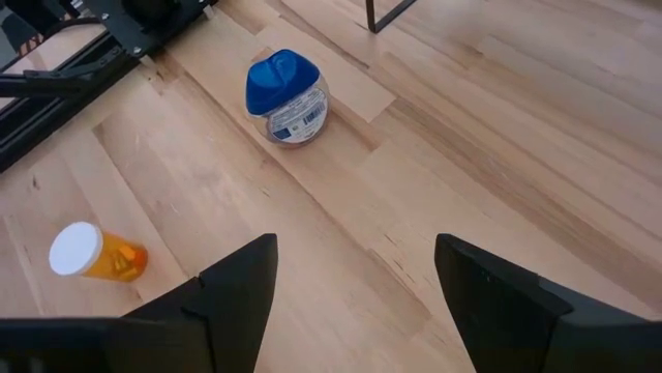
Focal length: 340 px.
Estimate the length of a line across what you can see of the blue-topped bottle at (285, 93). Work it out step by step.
Physical span ≈ 8.7 cm
Edge pixels: (267, 58), (310, 140)
Apparent span = √((310 - 267)² + (140 - 58)²) = 93 px
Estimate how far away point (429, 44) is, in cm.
36.6
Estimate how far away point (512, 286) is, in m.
0.070
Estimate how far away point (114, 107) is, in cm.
43.0
